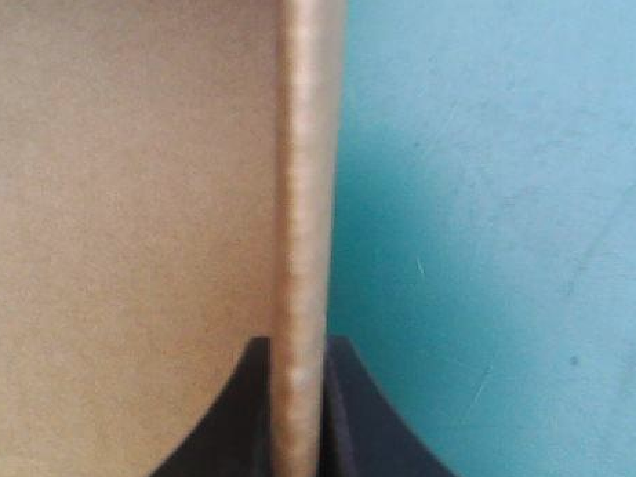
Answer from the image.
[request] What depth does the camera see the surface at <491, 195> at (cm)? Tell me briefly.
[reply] The surface at <491, 195> is at a depth of 30 centimeters.
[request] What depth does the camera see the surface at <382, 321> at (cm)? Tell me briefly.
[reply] The surface at <382, 321> is at a depth of 31 centimeters.
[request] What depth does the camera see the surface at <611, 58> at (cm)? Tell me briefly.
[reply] The surface at <611, 58> is at a depth of 29 centimeters.
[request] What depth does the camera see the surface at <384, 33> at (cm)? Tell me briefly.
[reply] The surface at <384, 33> is at a depth of 31 centimeters.
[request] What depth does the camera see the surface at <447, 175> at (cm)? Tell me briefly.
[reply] The surface at <447, 175> is at a depth of 31 centimeters.
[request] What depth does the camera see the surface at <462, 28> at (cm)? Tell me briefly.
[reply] The surface at <462, 28> is at a depth of 30 centimeters.
